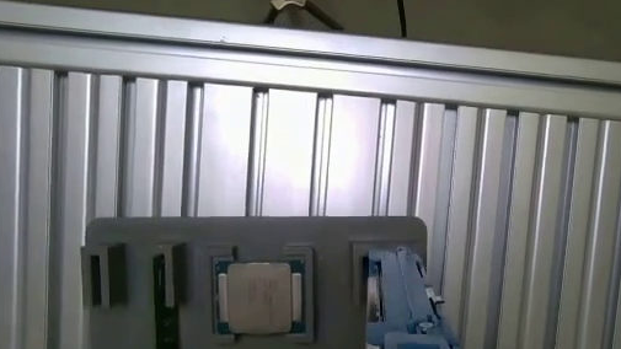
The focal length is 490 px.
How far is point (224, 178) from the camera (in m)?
0.295
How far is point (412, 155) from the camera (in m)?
0.302
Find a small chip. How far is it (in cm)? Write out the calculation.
Location: (260, 286)
Opposite edges: (260, 263), (260, 333)
Apparent size = 333 - 263 = 70 px
Physical size ≈ 4.2 cm
Distance = focal length · physical size / apparent size = 490 · 4.2 / 70 = 29.4 cm
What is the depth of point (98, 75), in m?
0.287
